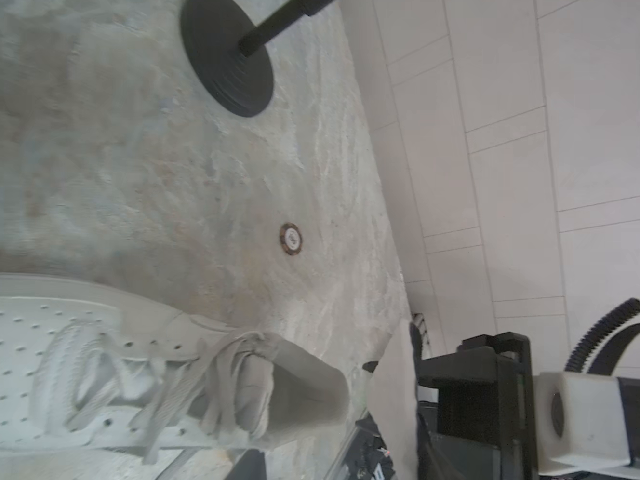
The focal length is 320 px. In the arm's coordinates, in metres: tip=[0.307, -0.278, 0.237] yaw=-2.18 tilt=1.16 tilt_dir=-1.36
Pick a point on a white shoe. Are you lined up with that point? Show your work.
White shoe: at (38, 364)
Going straight down, the gripper lands at: (118, 421)
Gap right in the image ≈ -0.032 m
Gap up in the image ≈ 0.027 m
Image right, in the arm's axes = (cos(yaw), sin(yaw)) = (cos(-2.18), sin(-2.18)) = (-0.572, -0.820)
Image up, in the arm's axes = (-sin(yaw), cos(yaw)) = (0.820, -0.572)
Move = gap right × image right + gap up × image up = -0.032 × (-0.572, -0.820) + 0.027 × (0.820, -0.572) = (0.040, 0.011) m
Target = tip + move = (0.307, -0.278) + (0.040, 0.011) = (0.347, -0.267) m
Length of the move = √(0.040² + 0.011²) = 0.041 m
Lined up (within 0.02 m)? 0.041 ≥ 0.02, so no
